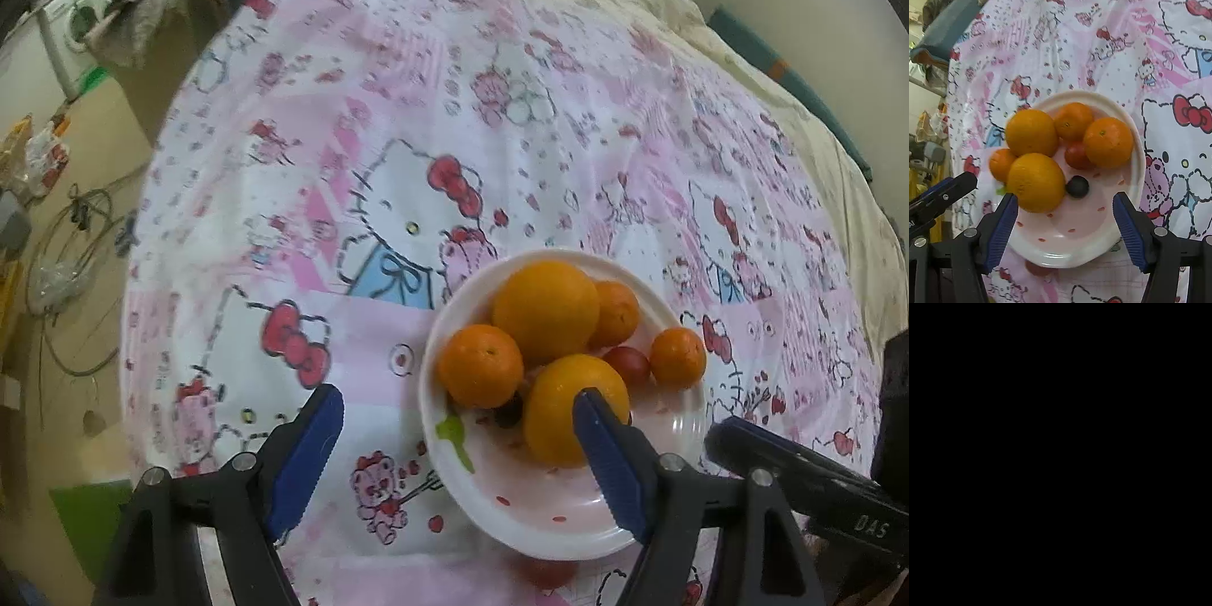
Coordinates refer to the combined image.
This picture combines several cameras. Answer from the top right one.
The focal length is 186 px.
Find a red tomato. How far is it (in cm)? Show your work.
Position in the image: (1077, 156)
Edge pixels: (1070, 145), (1082, 170)
Apparent size = sqrt((1082 - 1070)^2 + (170 - 145)^2) = 28 px
Physical size ≈ 2.7 cm
Distance = focal length * physical size / apparent size = 186 * 2.7 / 28 = 17.9 cm
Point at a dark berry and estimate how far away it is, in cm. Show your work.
Position in the image: (1077, 187)
Edge pixels: (1069, 179), (1085, 195)
Apparent size = sqrt((1085 - 1069)^2 + (195 - 179)^2) = 23 px
Physical size ≈ 2.3 cm
Distance = focal length * physical size / apparent size = 186 * 2.3 / 23 = 18.6 cm
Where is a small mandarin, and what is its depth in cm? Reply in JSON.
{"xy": [1000, 164], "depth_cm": 21.2}
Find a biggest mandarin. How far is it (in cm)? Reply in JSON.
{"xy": [1109, 142], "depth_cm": 14.0}
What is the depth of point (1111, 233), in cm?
13.9
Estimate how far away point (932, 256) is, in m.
0.057
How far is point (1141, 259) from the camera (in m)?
0.064
